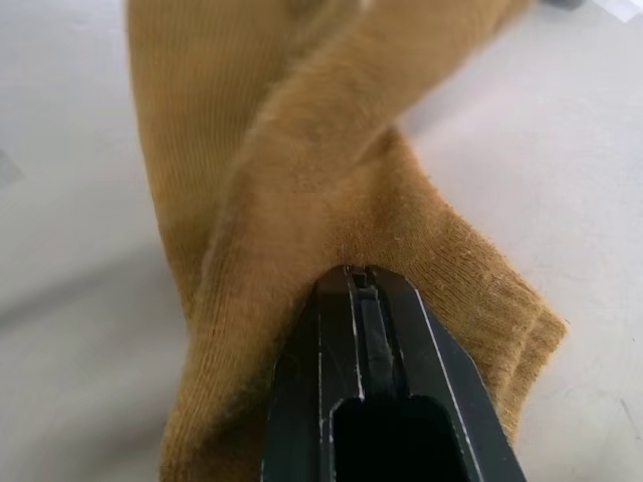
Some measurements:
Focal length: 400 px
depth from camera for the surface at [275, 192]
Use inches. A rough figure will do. Approx. 3 in
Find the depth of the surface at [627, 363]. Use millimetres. Approx. 103 mm
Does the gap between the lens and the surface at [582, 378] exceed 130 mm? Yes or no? No
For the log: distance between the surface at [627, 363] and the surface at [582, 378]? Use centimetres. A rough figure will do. Approx. 2 cm
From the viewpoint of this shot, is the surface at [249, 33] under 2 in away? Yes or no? No
